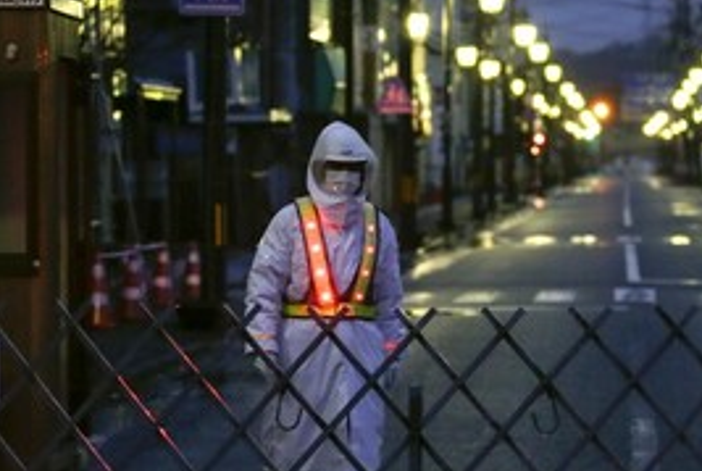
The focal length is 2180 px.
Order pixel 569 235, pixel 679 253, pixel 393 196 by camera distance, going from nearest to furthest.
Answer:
1. pixel 679 253
2. pixel 569 235
3. pixel 393 196

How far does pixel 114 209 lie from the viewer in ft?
108

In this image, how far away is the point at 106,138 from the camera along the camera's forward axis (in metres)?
26.3

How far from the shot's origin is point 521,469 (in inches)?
518

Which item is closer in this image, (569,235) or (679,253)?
(679,253)

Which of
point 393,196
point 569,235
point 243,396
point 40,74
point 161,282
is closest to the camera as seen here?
point 40,74

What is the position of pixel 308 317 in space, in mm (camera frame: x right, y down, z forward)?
(-198, 383, 10231)

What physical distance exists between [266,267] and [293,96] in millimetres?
47814

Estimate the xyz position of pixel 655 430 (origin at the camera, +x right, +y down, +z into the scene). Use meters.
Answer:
(2.11, 1.35, 15.11)

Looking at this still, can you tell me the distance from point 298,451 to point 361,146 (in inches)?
58.0

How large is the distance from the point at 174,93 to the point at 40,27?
24.4 metres

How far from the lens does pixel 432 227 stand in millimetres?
60599

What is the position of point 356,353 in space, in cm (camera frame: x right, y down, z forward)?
(2, 56, 1027)

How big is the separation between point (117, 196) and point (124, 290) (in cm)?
979

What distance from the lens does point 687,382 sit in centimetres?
1881

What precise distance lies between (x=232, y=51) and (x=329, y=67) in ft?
30.1

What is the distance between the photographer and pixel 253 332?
1021 cm

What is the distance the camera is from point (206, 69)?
78.2 feet

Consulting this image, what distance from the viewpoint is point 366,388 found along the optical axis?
9.96m

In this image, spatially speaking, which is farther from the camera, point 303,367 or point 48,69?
point 48,69

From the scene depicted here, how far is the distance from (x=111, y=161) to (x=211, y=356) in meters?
6.41

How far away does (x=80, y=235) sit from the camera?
13.5m

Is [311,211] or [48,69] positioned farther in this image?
[48,69]
